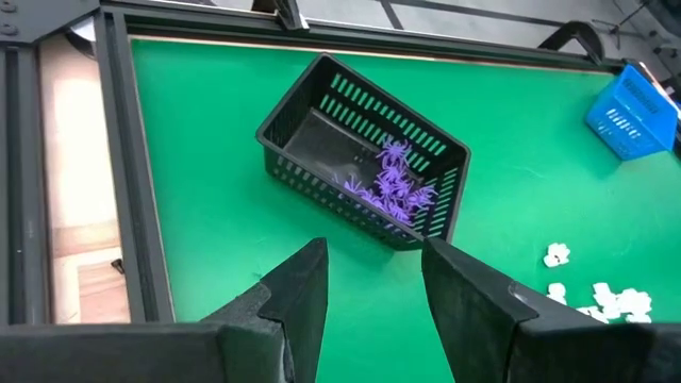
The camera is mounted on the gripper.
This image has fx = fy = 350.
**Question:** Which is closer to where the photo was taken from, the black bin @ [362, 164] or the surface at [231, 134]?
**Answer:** The surface at [231, 134]

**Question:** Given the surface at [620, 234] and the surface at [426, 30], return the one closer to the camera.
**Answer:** The surface at [620, 234]

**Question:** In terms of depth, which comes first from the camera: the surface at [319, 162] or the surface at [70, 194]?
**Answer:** The surface at [70, 194]

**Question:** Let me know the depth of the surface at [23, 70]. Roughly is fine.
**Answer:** 20 cm

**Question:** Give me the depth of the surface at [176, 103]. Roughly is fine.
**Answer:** 26 cm

